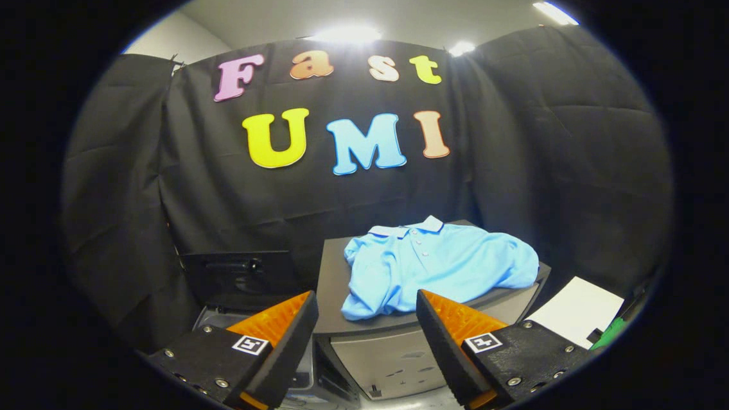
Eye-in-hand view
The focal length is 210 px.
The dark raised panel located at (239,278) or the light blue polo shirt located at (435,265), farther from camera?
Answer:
The dark raised panel.
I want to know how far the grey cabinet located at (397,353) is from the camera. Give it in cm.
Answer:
Approximately 22.2 cm.
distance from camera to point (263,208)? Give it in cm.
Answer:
Approximately 89.0 cm.
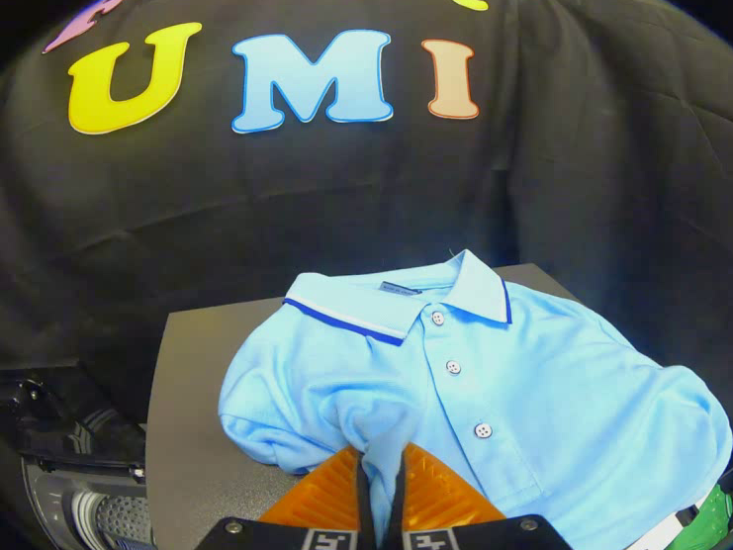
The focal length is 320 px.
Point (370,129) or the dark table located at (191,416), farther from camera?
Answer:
Point (370,129).
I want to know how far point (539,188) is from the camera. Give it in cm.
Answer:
Approximately 82.0 cm.
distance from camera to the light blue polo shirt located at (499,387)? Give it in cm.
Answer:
Approximately 16.5 cm.
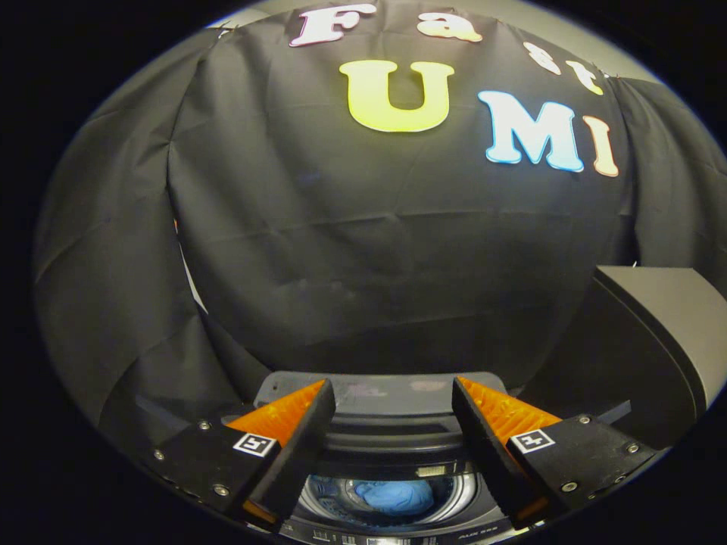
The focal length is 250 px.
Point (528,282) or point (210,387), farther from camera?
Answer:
Point (528,282).
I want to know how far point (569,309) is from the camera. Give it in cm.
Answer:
Approximately 76.1 cm.
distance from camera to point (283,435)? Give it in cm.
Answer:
Approximately 8.1 cm.
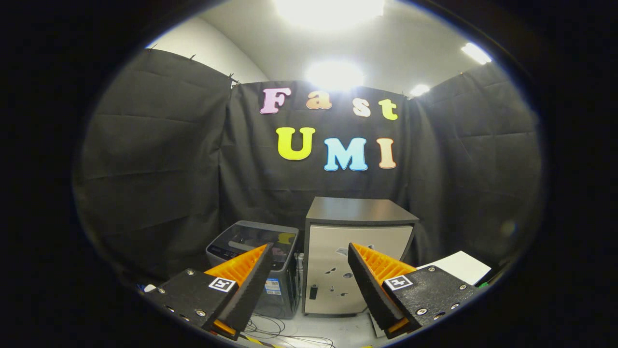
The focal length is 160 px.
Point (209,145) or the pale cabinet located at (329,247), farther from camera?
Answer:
Point (209,145).
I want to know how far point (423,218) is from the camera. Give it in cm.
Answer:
Approximately 105.0 cm.
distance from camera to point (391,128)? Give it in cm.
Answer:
Approximately 126.6 cm.
